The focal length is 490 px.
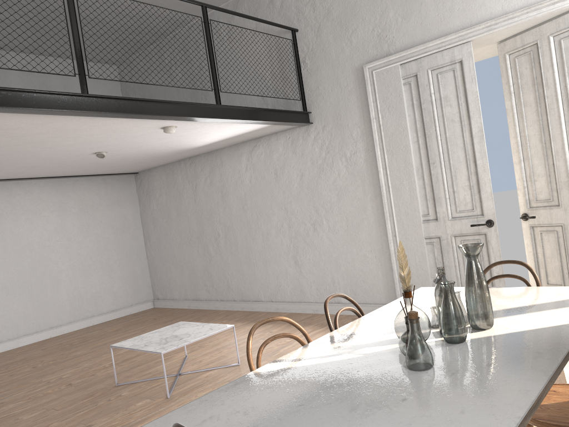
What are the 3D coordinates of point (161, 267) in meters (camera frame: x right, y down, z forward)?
(-2.19, 0.88, 8.75)

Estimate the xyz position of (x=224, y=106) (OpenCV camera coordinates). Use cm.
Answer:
(-62, -116, 512)

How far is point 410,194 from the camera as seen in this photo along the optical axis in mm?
5490

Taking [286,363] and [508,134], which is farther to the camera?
[508,134]

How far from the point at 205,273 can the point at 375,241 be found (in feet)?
10.6

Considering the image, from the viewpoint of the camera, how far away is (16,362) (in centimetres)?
628

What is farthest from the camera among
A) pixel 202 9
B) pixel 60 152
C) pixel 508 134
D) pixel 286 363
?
pixel 508 134

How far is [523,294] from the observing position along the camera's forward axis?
8.94 feet

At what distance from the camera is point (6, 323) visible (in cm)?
715

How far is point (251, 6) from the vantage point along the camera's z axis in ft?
22.0

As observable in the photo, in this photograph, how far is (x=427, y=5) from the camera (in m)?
5.13

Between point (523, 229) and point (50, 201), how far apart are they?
266 inches

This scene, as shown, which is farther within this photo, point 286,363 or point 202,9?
point 202,9

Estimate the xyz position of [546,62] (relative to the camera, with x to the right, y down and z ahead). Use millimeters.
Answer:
(2482, -1470, 4669)

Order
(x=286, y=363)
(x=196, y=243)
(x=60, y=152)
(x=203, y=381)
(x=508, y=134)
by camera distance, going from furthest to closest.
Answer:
(x=508, y=134) > (x=196, y=243) > (x=60, y=152) > (x=203, y=381) > (x=286, y=363)

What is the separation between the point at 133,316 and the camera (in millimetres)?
8414

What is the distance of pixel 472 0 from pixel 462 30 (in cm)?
28

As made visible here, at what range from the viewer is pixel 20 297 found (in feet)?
24.1

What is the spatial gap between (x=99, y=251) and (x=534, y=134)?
674cm

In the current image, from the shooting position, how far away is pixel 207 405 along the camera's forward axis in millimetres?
1804

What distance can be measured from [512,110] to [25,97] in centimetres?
450

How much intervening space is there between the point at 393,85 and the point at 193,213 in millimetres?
3956
